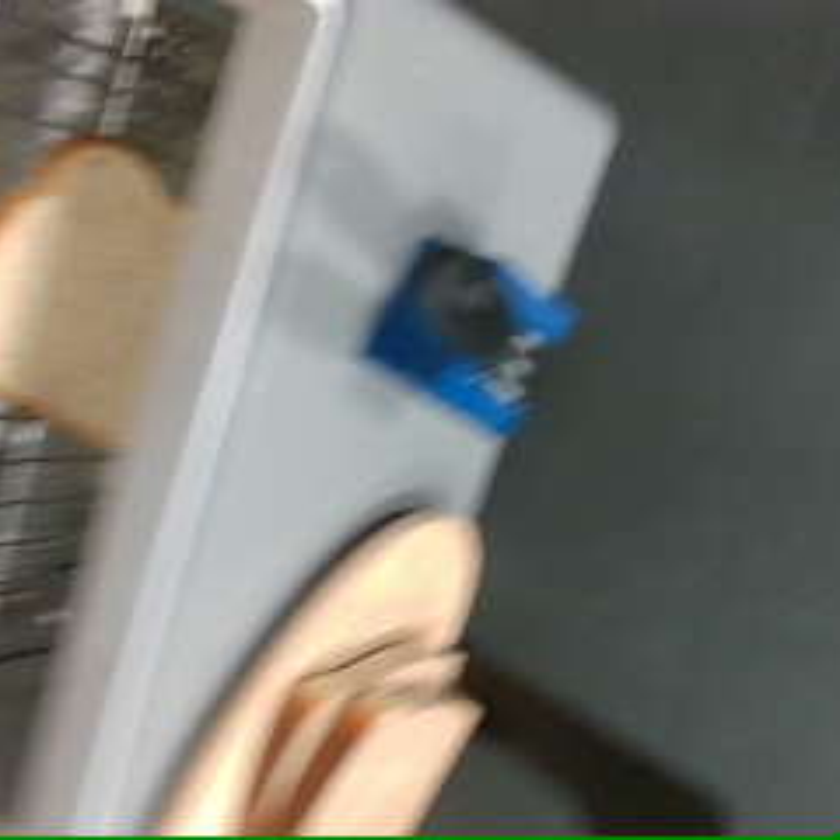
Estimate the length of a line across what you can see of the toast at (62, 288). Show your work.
Physical span: about 9.7 cm
Opposite edges: (14, 404), (123, 146)
Span in the image = sqrt((123 - 14)^2 + (404 - 146)^2) = 280 px
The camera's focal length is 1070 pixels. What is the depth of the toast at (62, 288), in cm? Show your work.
Depth = focal length * physical span / span in the image = 1070 * 9.7 / 280 = 37.1 cm
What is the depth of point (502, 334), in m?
0.308
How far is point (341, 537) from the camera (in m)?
0.395
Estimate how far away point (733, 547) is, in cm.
57.8
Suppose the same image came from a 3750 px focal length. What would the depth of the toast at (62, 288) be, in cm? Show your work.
Depth = focal length * physical span / span in the image = 3750 * 9.7 / 280 = 129.9 cm
